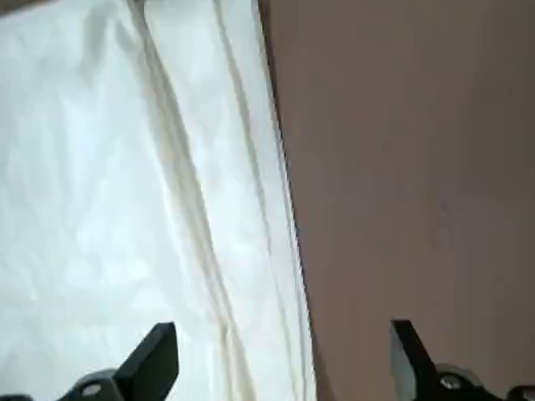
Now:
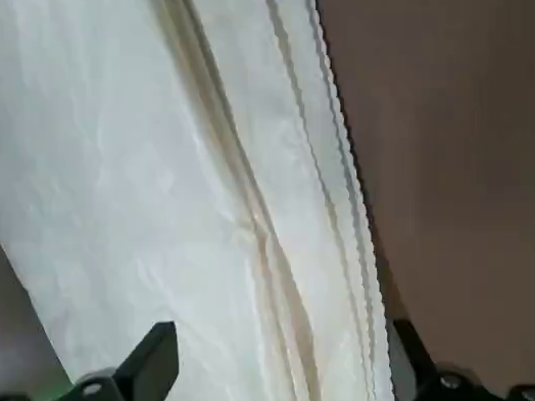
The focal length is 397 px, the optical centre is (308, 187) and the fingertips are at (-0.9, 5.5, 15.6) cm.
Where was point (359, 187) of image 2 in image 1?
[305, 297]
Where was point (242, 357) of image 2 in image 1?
out of view
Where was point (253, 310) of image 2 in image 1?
[210, 385]
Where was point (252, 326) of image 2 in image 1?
[207, 397]
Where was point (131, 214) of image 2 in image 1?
[99, 295]
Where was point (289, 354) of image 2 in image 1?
out of view
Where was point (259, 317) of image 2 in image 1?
[215, 391]
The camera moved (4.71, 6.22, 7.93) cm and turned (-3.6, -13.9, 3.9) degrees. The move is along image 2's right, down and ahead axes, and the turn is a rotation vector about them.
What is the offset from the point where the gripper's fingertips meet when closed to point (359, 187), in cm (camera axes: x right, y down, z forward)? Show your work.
Same point in image 1: (305, 297)
Lens distortion: small
Without the rotation = (305, 297) rotated by (3.6, 13.9, -3.9) degrees = (409, 270)
Parallax in y = 270 - 187 = 83 px
Pixels from centre = 270 - 187 = 83 px
Depth = (focal length * move down - pixels from centre * move ahead) / parallax = (397 * 6.22 - 83 * 7.93) / 83 = (2469.34 - 658.19) / 83 = 1811.15 / 83 = 21.8 cm
Right of the camera = (x - centre x) * depth / focal length = (359 - 308) * 21.8 / 397 = 2.8 cm
Down from the camera = (y - centre y) * depth / focal length = (187 - 187) * 21.8 / 397 = 0.0 cm
Offset = (right, down, depth) - fingertips = (2.8, 0.0, 21.8) - (-0.9, 5.5, 15.6) = (3.7, -5.5, 6.2) cm
Would closing now pinch that exact spot? no
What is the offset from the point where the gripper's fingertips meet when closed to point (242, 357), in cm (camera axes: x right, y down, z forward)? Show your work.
Same point in image 1: out of view, so can't triangulate
Depth: about 28.9 cm
Right of the camera: about -4.9 cm
Down from the camera: about 12.5 cm
Offset = (right, down, depth) - fingertips = (-4.9, 12.5, 28.9) - (-0.9, 5.5, 15.6) = (-4.0, 7.0, 13.3) cm
Would closing now pinch that exact spot? no
